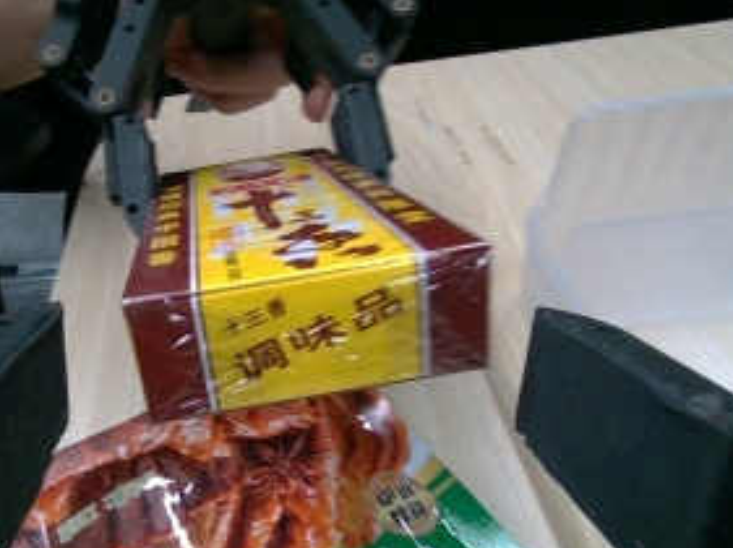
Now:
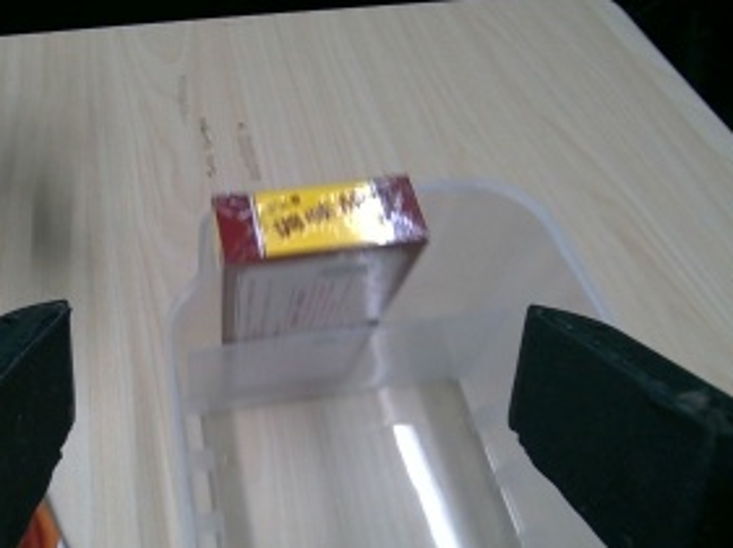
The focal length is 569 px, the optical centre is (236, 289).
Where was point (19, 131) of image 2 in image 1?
[284, 142]
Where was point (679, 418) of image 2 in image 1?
on the gripper
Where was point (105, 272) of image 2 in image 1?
hidden
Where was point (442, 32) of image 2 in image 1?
[660, 53]
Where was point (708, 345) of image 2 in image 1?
out of view
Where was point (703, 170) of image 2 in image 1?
out of view
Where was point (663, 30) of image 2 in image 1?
out of view
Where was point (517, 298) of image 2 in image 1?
out of view
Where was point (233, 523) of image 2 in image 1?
hidden
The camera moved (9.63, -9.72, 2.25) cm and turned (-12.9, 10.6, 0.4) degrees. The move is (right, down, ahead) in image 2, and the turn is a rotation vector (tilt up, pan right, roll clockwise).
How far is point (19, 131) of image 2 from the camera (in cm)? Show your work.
Match in image 1: (284, 142)
Lens distortion: small
Corrected for the turn = (284, 142) rotated by (12.9, -10.6, -0.4) degrees = (176, -6)
Shift in x = 176 − 19 = 157 px
Pixels from centre = 176 − 236 = -60 px
Depth = (focal length × move right − pixels from centre × move ahead) / shift = (569 × 9.63 − (-60) × 2.25) / 157 = (5479.47 − (-135)) / 157 = 5614.47 / 157 = 35.8 cm
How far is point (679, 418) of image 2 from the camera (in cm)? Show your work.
Match in image 1: it moves with the camera, so can't triangulate
Depth by eye ≈ 6.4 cm
